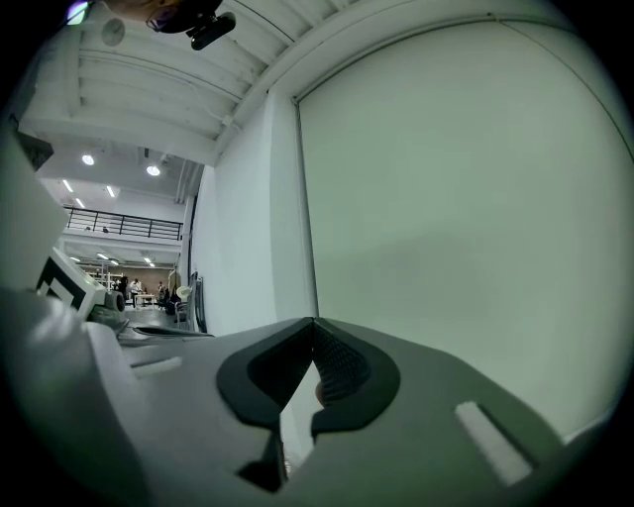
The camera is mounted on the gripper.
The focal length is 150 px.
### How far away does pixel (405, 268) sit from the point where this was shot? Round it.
15 in.

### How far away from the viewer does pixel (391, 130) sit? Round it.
17 in.

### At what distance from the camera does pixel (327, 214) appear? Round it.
23 in.

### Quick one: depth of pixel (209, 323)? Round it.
42 in.

